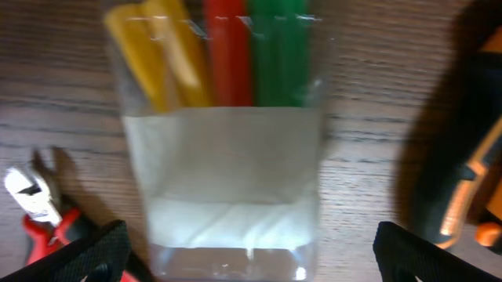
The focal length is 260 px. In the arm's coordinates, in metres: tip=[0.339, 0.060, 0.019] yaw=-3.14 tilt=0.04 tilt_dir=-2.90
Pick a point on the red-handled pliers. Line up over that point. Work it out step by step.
Red-handled pliers: pixel (56, 224)
Spot straight below the gripper: (248, 233)
Error right in the picture ≈ -0.088 m
Error up in the picture ≈ -0.014 m, ignoring height (the point only appears above the landing spot because of the viewpoint)
Picture right, in the arm's axes = (cos(yaw), sin(yaw)) = (cos(-3.14), sin(-3.14)) = (-1.000, -0.002)
Picture up, in the arm's axes = (-sin(yaw), cos(yaw)) = (0.002, -1.000)
Move = error right * picture right + error up * picture up = -0.088 * (-1.000, -0.002) + (-0.014) * (0.002, -1.000) = (0.088, 0.014) m
Target = tip + move = (0.339, 0.060) + (0.088, 0.014) = (0.427, 0.074) m
Length of the move = sqrt(0.088^2 + 0.014^2) = 0.089 m
Lined up before moving (within 0.02 m)? 0.089 >= 0.02, so no
